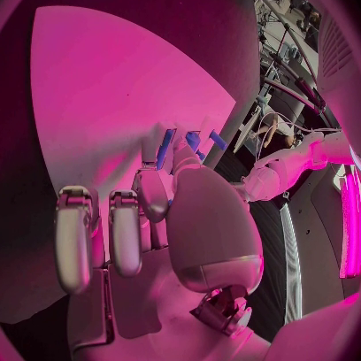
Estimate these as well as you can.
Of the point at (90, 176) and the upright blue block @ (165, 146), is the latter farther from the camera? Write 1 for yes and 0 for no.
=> 1
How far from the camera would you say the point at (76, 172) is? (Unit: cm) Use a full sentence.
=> Relative to the camera, the point at (76, 172) sits at a depth of 7.5 cm.
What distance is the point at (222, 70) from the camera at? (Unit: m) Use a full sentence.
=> The point at (222, 70) appears at a camera distance of 0.156 m.
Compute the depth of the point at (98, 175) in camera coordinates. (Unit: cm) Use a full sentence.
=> From the lens, the point at (98, 175) is about 9.7 cm away.
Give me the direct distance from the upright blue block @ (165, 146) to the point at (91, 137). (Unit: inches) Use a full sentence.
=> As the crow flies, the upright blue block @ (165, 146) to the point at (91, 137) is 3.2 in.
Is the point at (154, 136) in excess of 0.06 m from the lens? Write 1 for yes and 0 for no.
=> 1
